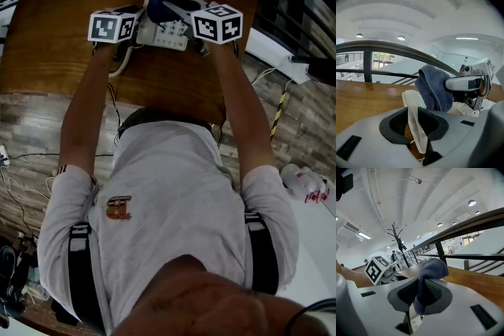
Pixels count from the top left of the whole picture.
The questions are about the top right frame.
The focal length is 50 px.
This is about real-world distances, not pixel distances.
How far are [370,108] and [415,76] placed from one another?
0.426 meters

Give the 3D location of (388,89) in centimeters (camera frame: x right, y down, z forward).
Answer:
(-20.8, 3.7, 28.7)

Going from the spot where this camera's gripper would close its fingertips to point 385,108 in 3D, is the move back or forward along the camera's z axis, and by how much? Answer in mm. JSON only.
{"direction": "forward", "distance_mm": 74}

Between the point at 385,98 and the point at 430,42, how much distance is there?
14.754 ft

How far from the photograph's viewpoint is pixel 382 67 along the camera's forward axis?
1.484 m

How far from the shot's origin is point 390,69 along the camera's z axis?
162.3 cm

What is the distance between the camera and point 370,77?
0.986 feet

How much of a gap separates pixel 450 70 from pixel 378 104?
874 mm

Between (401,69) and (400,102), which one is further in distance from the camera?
(401,69)

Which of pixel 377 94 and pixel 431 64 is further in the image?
pixel 431 64

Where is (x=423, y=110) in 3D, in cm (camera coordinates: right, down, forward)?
(0.7, 4.8, 8.6)

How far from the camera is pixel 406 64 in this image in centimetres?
188.1

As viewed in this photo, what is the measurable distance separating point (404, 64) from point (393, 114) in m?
2.052

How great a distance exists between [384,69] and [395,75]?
165.7cm

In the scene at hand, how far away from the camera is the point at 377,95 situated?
0.213 meters

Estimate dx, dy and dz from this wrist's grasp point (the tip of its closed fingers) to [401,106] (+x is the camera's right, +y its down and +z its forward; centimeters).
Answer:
(-8.4, 6.1, 11.8)

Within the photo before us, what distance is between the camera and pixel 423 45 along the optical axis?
10.976 ft

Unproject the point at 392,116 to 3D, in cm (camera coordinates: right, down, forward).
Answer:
(-3.9, 4.7, 5.6)

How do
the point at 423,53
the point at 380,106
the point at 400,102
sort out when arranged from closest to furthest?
1. the point at 380,106
2. the point at 400,102
3. the point at 423,53

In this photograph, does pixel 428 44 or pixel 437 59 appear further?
pixel 428 44

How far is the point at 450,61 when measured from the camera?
3.848m

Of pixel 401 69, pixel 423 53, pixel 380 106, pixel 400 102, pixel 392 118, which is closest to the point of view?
pixel 392 118

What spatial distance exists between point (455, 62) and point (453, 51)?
92.9 centimetres

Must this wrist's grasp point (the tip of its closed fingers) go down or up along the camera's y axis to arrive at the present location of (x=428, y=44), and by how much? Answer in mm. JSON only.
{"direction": "up", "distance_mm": 3073}

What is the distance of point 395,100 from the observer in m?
0.240

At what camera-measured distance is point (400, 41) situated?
436.5cm

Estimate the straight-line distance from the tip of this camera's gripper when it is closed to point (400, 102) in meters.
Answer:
0.172
